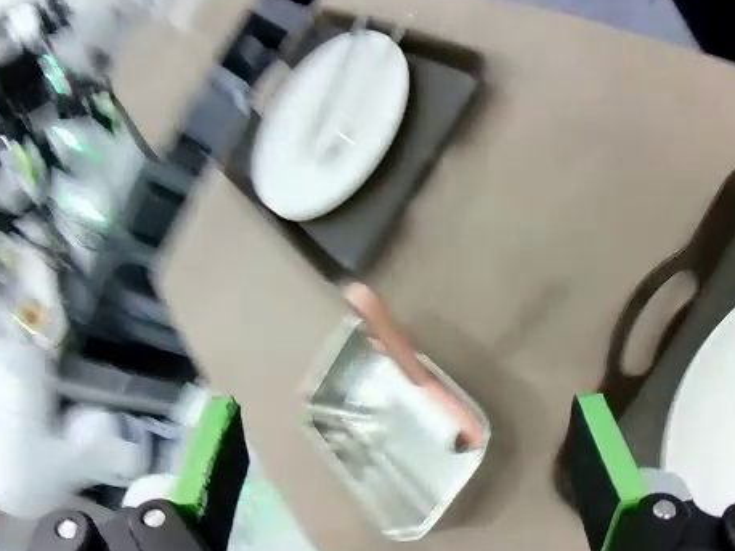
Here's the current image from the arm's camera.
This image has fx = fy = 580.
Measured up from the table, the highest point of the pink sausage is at 16 centimetres.
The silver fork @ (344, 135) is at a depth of 69 centimetres.
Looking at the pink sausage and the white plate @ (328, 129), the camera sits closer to the pink sausage.
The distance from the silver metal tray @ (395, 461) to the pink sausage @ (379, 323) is 18 centimetres.
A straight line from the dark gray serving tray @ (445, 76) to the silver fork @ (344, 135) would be 15 centimetres long.
